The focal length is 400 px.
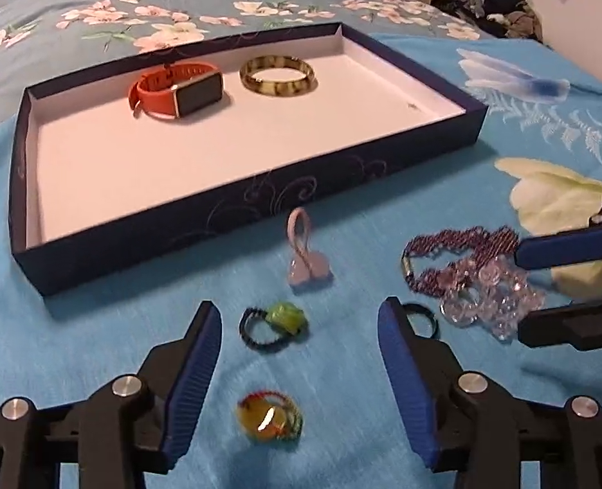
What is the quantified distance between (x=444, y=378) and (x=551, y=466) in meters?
0.033

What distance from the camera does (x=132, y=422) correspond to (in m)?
0.069

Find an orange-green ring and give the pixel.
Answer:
(268, 415)

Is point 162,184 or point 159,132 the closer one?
point 162,184

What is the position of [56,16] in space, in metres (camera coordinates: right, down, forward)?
(-0.484, -0.434, 0.570)

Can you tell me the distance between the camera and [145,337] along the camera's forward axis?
0.503 ft

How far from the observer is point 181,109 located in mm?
254

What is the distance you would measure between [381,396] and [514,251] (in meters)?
0.106

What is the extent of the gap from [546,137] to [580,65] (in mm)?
1525

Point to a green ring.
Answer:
(278, 323)

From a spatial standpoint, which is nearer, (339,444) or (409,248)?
(339,444)

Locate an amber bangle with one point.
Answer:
(280, 76)

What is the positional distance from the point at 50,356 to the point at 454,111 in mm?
301

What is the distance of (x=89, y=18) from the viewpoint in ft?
1.727

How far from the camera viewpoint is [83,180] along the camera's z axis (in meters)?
0.214

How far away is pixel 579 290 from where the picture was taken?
0.181 meters

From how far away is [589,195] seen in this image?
0.777 ft

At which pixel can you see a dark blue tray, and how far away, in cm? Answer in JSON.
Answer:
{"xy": [243, 193], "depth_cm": 18.2}

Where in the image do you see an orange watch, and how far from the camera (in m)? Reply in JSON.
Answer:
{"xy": [179, 97], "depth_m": 0.247}

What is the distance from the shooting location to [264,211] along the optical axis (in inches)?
7.79

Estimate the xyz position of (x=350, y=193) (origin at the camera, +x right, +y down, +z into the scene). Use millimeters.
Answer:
(28, -29, 222)

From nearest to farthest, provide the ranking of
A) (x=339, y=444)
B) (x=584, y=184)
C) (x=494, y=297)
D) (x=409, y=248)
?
1. (x=339, y=444)
2. (x=494, y=297)
3. (x=409, y=248)
4. (x=584, y=184)
